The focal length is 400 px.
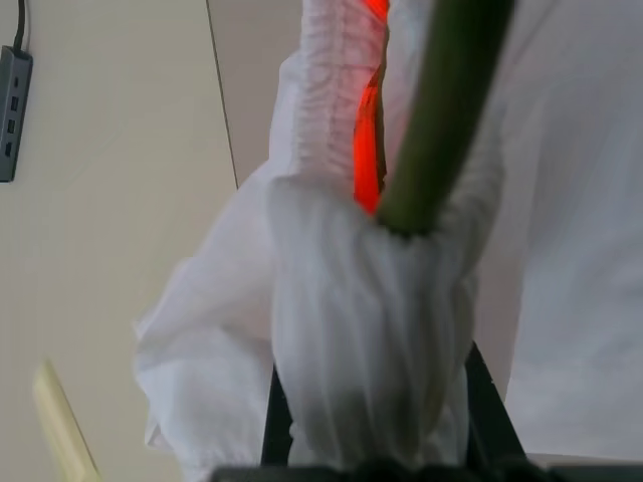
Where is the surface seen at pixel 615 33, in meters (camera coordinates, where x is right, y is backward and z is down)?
(0.091, -0.121, -0.065)

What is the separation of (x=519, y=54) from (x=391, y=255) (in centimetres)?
11.2

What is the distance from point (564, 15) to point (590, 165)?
0.05 metres

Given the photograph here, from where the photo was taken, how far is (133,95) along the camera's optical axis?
0.28 meters

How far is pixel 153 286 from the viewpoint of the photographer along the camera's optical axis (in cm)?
27.2

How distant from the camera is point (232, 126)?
221mm

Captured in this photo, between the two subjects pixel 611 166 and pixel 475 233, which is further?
pixel 611 166

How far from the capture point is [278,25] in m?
0.20

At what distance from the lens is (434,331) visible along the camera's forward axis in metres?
0.07

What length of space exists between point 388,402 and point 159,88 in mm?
261

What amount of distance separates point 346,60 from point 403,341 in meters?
0.08

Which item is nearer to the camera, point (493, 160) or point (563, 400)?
point (493, 160)

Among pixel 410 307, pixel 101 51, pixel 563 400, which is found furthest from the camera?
pixel 101 51

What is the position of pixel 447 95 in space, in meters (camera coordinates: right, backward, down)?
(0.025, -0.077, -0.029)

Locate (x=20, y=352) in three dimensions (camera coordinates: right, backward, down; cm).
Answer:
(-33.3, -42.7, 12.2)

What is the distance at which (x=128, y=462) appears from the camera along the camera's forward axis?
31.4 centimetres

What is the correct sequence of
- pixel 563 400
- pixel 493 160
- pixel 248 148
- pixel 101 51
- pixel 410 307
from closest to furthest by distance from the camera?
pixel 410 307, pixel 493 160, pixel 563 400, pixel 248 148, pixel 101 51

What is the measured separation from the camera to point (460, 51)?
0.07 metres

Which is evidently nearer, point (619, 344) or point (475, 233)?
point (475, 233)

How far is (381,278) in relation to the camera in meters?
0.06

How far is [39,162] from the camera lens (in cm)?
36.6

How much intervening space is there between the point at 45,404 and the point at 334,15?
1.540ft

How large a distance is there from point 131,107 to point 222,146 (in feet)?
0.33
